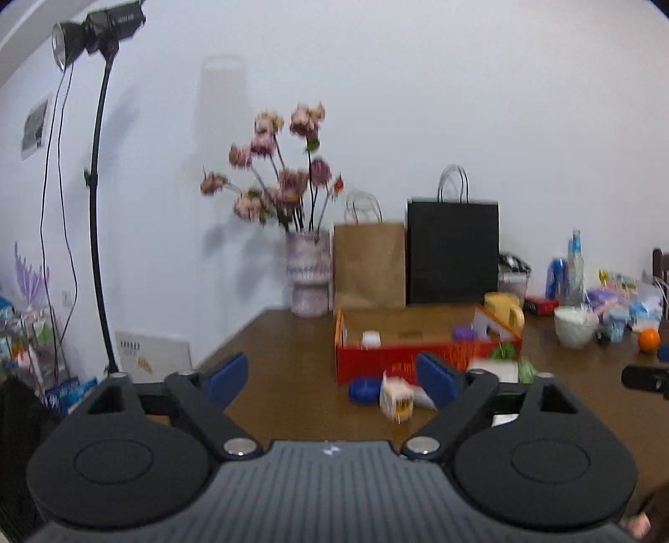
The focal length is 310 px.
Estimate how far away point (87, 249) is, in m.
1.086
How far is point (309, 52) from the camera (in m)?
0.844
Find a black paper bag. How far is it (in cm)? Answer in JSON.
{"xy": [451, 238], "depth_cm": 79.0}
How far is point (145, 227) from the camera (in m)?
1.026
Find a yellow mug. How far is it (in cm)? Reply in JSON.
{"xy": [502, 304], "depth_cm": 67.4}
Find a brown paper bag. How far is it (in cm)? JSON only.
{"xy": [370, 266], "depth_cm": 87.3}
